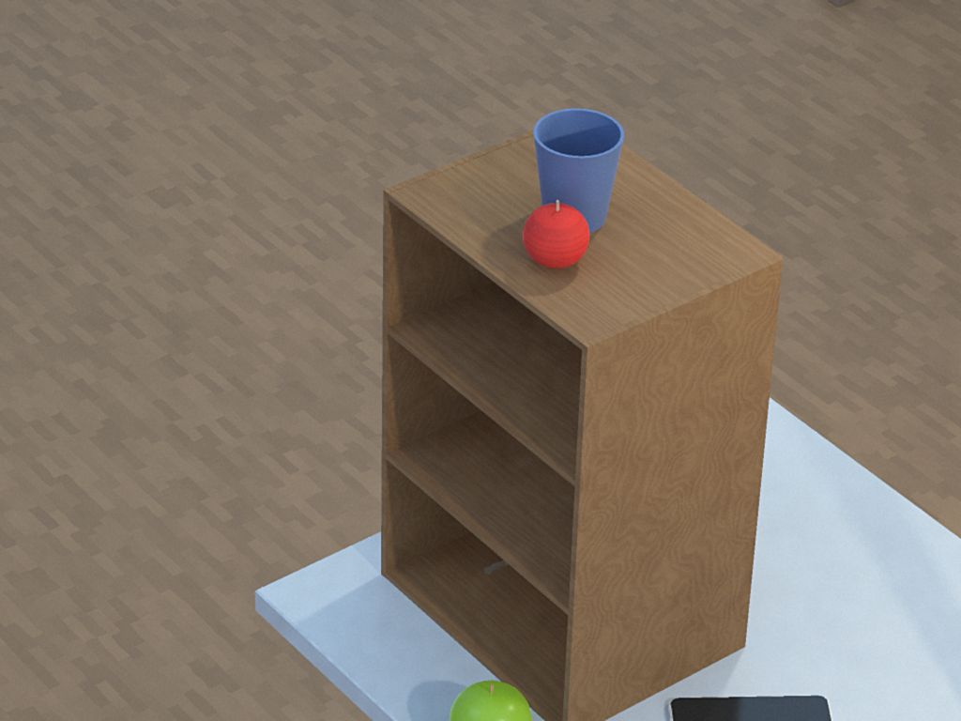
1. Can you tell if the spot at pixel (433, 508) is more than 600 cm away from the camera? Write 1 for yes and 0 for no.
0
2. Depth check: is the spot at pixel (175, 197) in front of the cup at (578, 161) from the camera's point of view? Write 1 for yes and 0 for no.
0
3. Is the spot at pixel (388, 310) less than 160 cm away from where the picture was taken? Write 1 for yes and 0 for no.
0
4. quick q: the spot at pixel (89, 702) farther from cam than the spot at pixel (696, 458)? Write 1 for yes and 0 for no.
1
